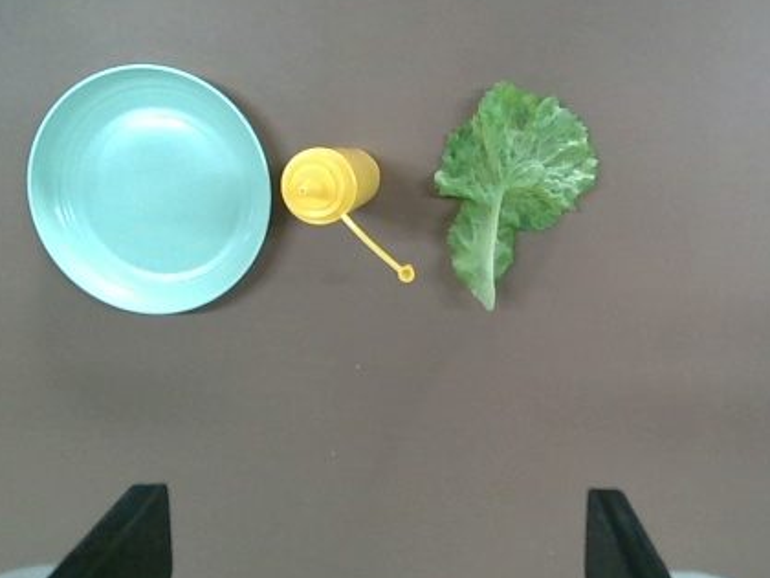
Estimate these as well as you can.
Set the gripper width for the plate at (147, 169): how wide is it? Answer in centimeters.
~19.6 centimeters
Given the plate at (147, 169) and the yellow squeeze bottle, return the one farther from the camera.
the plate
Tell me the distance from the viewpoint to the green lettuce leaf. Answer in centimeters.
~55.2 centimeters
